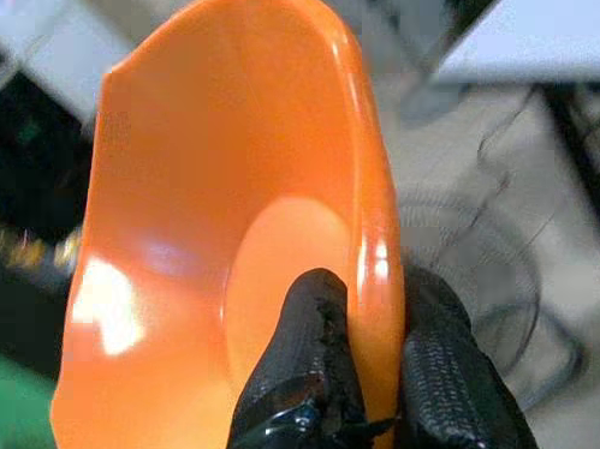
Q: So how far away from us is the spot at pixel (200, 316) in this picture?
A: 205 millimeters
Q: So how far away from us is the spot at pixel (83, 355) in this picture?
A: 205 millimeters
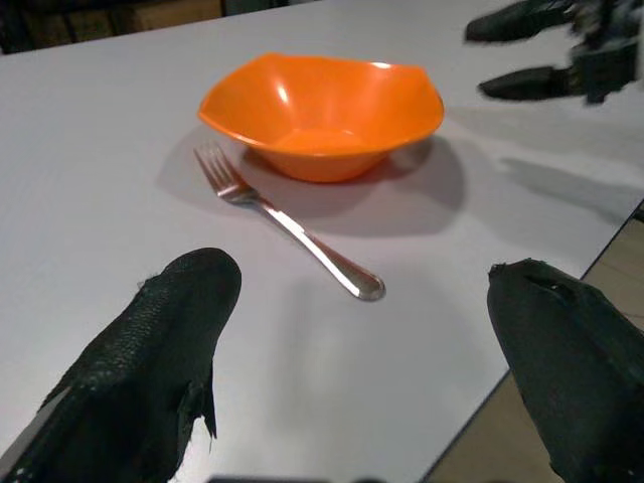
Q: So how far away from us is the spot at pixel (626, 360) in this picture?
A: 62 millimeters
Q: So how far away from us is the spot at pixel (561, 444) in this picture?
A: 71 millimeters
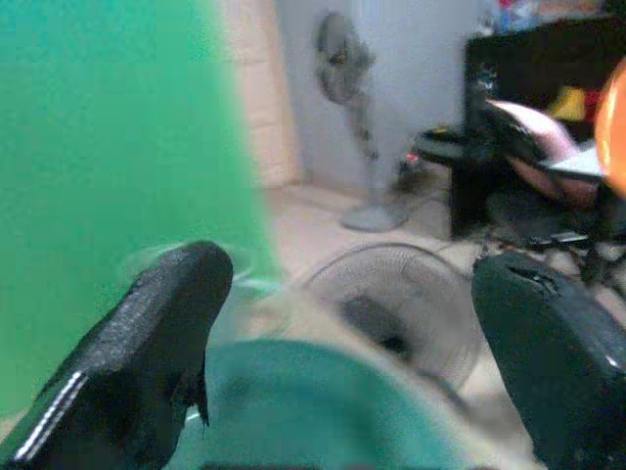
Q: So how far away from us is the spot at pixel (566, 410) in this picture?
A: 67 millimeters
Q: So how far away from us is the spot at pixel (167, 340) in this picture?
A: 69 millimeters
